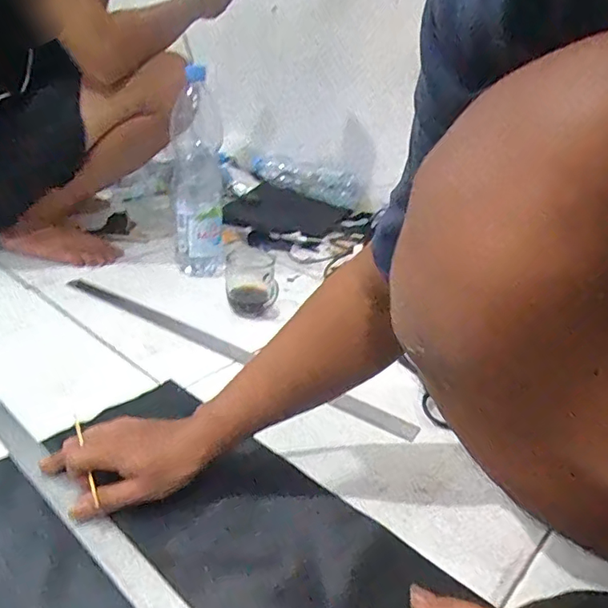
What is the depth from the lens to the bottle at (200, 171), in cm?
88.7
